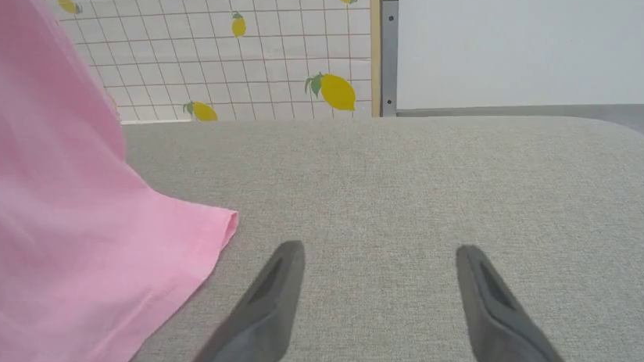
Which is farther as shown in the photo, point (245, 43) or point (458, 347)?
point (245, 43)

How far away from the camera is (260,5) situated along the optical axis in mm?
867

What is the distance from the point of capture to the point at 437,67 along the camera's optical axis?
108.0 cm

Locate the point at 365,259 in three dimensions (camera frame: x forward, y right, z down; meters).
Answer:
(0.256, 0.030, 0.054)

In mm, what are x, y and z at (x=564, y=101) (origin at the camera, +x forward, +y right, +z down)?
(1095, 724, -241)

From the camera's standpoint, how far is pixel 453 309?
8.55 inches

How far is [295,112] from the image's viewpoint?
3.266 feet

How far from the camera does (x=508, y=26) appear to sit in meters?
1.003

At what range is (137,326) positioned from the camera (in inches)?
8.79

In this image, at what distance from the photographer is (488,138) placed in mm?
399

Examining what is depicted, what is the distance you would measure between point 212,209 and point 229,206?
2.9 centimetres

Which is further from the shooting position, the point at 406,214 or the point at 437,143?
the point at 437,143

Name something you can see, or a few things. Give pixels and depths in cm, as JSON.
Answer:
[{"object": "whiteboard", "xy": [568, 16], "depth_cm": 97.1}]

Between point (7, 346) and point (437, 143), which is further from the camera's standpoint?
point (437, 143)

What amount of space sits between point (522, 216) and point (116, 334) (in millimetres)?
283

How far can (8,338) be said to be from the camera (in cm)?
18.7

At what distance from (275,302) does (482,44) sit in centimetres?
112.4

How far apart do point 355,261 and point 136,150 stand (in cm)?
27.7
